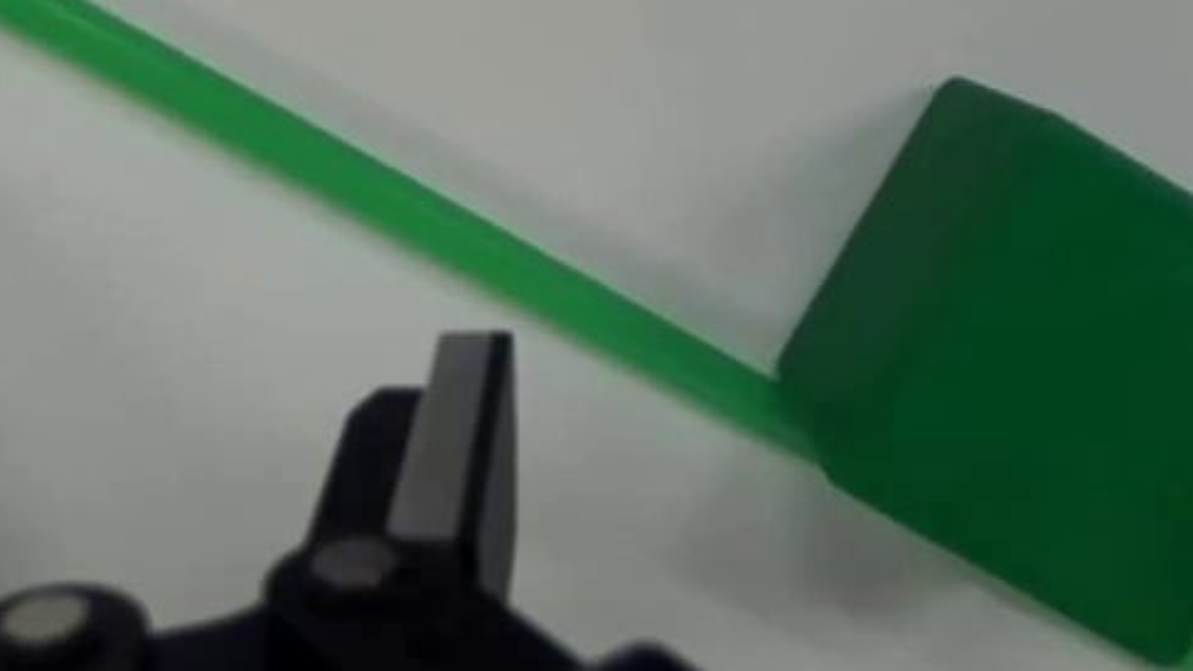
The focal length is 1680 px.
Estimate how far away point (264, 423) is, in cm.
24.1
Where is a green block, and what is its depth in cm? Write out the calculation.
Location: (1078, 364)
Edge pixels: (961, 553), (1178, 188)
Size in pixels = √((1178 − 961)² + (553 − 188)²) = 425 px
Real size ≈ 4.9 cm
Depth = focal length × real size / size in pixels = 1680 × 4.9 / 425 = 19.4 cm
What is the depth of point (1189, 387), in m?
0.19
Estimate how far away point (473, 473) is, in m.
0.13
